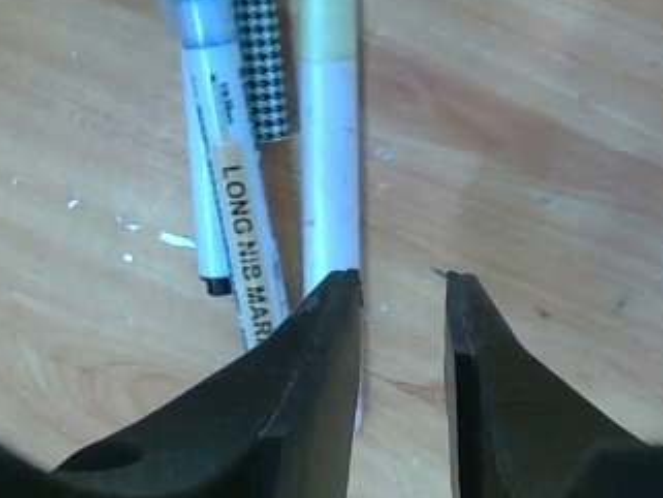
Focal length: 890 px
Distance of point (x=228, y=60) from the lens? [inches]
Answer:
7.3 inches
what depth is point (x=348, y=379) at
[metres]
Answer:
0.130 metres
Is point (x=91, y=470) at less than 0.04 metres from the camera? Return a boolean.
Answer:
False
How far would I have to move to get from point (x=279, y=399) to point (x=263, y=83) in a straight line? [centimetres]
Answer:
11.4 centimetres
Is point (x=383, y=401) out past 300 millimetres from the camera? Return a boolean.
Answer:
False
